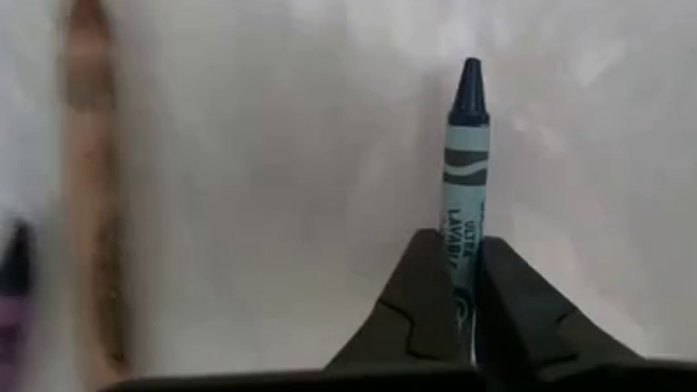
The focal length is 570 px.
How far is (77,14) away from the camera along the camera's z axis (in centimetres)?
9.7

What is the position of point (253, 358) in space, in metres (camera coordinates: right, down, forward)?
(-0.018, 0.031, 0.111)

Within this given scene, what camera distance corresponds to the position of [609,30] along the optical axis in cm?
10.7

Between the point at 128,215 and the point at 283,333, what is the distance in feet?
0.12

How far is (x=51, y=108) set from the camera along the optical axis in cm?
9.9

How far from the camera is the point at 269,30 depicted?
100 mm

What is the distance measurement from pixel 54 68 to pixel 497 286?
8.0 centimetres

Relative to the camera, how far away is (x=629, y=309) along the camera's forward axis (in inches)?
4.71

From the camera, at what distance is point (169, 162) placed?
0.10 m

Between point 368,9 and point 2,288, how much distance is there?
0.262 ft

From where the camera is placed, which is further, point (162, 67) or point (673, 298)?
point (673, 298)

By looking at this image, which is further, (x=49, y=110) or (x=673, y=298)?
(x=673, y=298)

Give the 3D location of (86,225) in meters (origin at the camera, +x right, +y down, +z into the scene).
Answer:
(-0.046, 0.005, 0.103)

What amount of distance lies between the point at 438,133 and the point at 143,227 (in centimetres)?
5.7

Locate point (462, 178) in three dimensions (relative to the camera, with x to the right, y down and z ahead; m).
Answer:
(0.020, -0.003, 0.096)

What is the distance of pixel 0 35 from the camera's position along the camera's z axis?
0.10 meters

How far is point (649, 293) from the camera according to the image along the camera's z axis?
4.70 inches

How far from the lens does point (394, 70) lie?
10.4 cm

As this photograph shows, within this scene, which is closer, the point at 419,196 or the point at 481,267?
the point at 481,267

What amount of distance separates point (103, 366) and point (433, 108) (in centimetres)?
7.7
